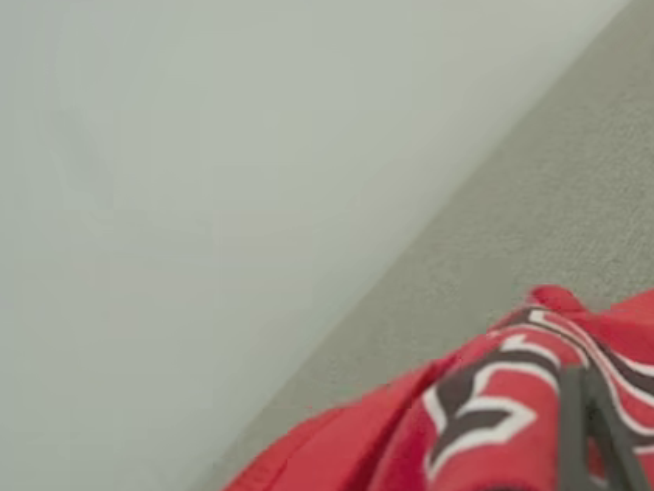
depth at the spot at pixel (549,31) (cm):
50.6
the spot at pixel (111,448) camera depth (cm):
42.2
the spot at pixel (229,350) range from camera (cm):
44.5
distance camera to the spot at pixel (120,392) (cm):
41.9
the spot at pixel (437,48) depth from viewpoint (cm):
47.0
est. distance the spot at pixel (111,448) to the spot at pixel (67,396) (cm):
3.7
distance from camera to the spot at pixel (358,157) (cm):
45.9
